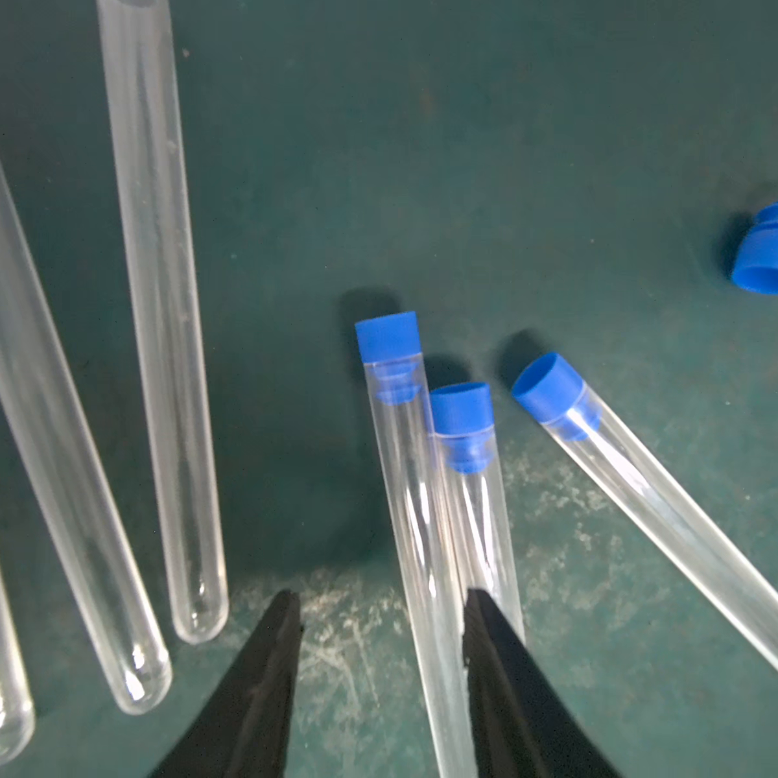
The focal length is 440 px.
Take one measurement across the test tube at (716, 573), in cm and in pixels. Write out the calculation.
Actual span ≈ 1.5 cm
Endpoints: (700, 589), (740, 552)
Span in pixels = sqrt((740 - 700)^2 + (589 - 552)^2) = 54 px
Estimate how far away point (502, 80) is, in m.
0.111
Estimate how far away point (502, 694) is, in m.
0.071
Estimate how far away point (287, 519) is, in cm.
11.6
